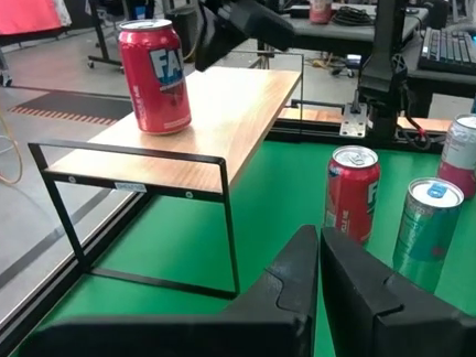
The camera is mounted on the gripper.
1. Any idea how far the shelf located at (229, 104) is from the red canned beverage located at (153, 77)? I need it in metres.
Looks like 0.148 metres.
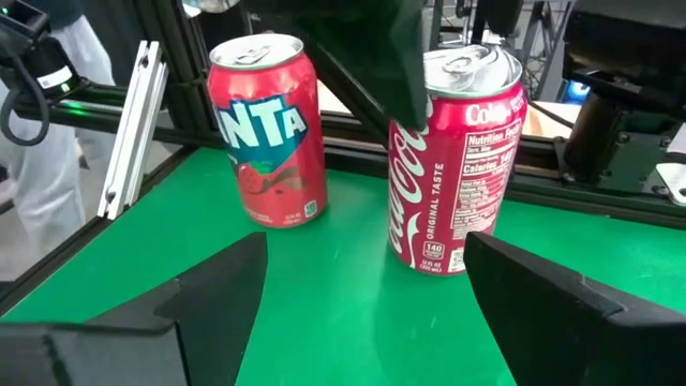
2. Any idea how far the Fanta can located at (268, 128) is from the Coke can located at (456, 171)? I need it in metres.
Looks like 0.105 metres.
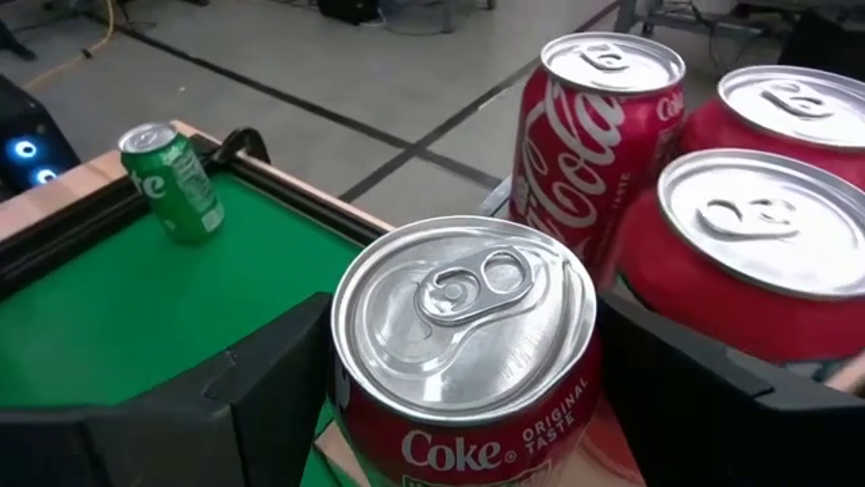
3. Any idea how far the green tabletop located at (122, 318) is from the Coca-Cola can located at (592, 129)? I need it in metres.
Looks like 0.461 metres.
